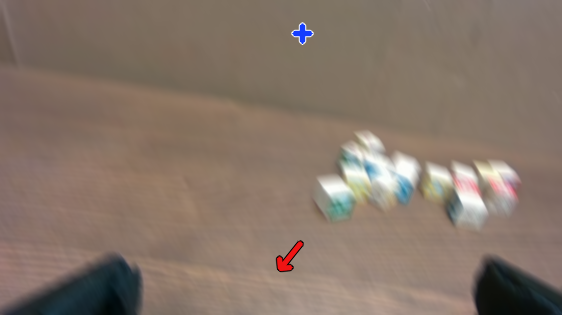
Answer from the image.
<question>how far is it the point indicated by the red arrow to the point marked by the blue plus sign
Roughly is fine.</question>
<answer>Around 40 cm.</answer>
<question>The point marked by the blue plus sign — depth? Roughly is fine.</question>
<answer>Around 56 cm.</answer>
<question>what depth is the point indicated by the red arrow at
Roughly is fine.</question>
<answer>Around 31 cm.</answer>
